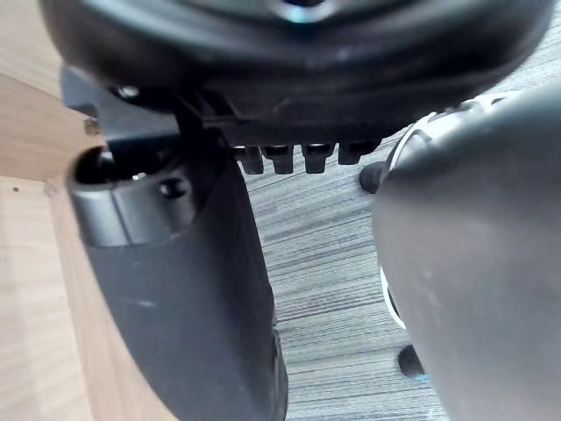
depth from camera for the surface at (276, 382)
roughly 8.1cm
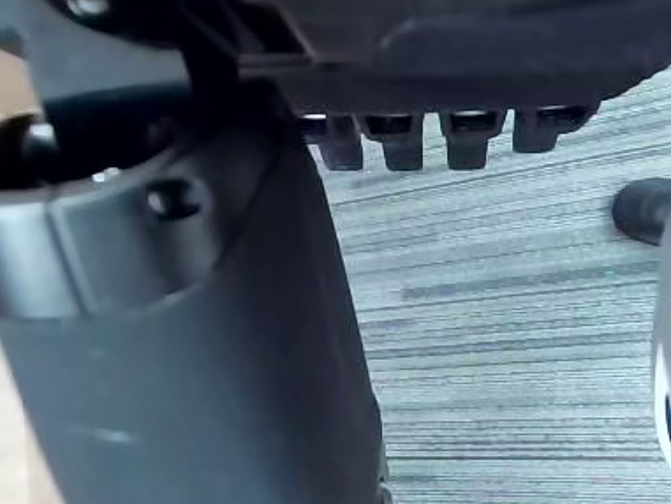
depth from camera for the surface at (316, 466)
roughly 6.9cm
